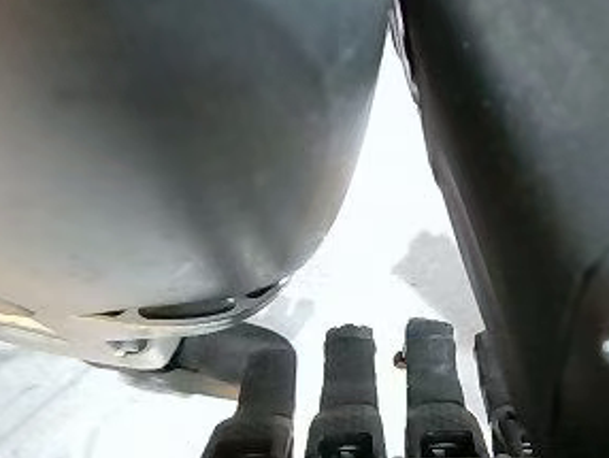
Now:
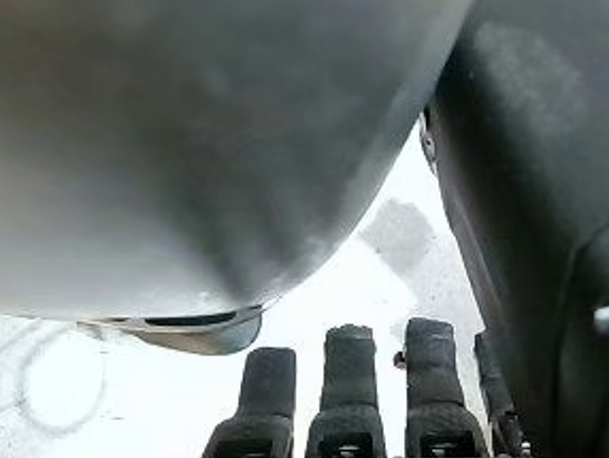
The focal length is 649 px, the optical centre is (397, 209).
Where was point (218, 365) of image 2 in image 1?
hidden
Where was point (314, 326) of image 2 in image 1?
hidden
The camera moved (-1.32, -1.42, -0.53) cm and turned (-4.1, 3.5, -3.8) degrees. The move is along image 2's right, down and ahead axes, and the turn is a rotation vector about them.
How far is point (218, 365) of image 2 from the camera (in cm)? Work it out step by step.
Same point in image 1: hidden, so can't triangulate
Depth by eye ≈ 68.2 cm
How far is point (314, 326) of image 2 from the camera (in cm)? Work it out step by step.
Same point in image 1: hidden, so can't triangulate
Depth by eye ≈ 68.5 cm
